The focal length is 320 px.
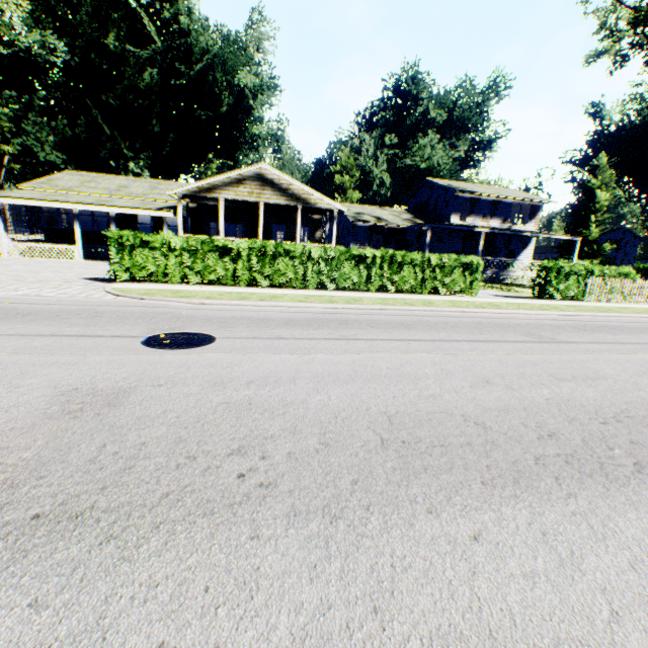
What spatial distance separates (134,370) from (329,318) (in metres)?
4.82

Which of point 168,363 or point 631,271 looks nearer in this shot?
point 168,363

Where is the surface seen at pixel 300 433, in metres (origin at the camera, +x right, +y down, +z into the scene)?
(-0.21, 0.97, 2.86)

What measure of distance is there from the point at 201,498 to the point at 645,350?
9.01 metres

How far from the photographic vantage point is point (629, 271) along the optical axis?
1569 centimetres

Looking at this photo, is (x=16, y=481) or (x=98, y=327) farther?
(x=98, y=327)

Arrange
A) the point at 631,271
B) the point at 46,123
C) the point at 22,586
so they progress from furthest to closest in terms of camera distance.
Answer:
the point at 46,123
the point at 631,271
the point at 22,586

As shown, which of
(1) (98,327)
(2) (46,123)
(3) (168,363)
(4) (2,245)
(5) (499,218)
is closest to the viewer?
(3) (168,363)

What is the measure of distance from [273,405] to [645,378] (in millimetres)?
5800

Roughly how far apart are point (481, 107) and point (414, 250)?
31706 mm

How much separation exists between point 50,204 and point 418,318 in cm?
2202

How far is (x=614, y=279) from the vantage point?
1584 cm

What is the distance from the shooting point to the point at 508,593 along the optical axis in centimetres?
159

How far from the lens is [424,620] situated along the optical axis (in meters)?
1.45

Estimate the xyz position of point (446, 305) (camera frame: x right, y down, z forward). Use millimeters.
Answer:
(4175, -641, 11086)

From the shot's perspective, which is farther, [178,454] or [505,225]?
[505,225]

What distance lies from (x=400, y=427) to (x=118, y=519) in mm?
2267

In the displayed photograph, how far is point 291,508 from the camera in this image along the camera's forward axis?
2.03m

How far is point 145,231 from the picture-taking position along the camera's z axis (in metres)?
33.4

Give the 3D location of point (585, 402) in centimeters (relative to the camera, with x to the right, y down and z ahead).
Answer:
(319, 96, 395)

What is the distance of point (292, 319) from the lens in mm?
7680

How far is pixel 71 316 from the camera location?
6449mm

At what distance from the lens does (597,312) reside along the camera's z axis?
11945mm
